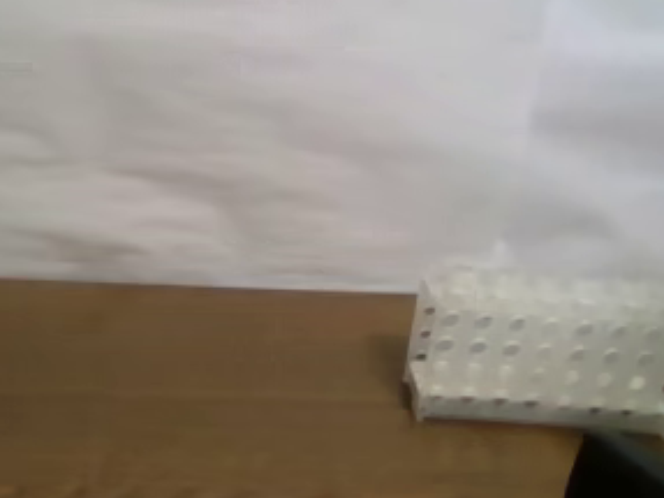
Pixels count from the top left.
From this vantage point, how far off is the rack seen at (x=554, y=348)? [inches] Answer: 21.2 inches from the camera.
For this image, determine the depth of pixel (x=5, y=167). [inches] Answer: 23.6 inches.
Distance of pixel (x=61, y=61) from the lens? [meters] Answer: Around 0.569 meters.
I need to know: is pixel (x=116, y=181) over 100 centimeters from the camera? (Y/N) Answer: N.
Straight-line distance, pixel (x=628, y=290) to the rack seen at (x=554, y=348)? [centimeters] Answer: Just about 7.3 centimeters.
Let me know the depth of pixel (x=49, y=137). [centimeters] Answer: The camera is 59.5 centimeters from pixel (x=49, y=137).
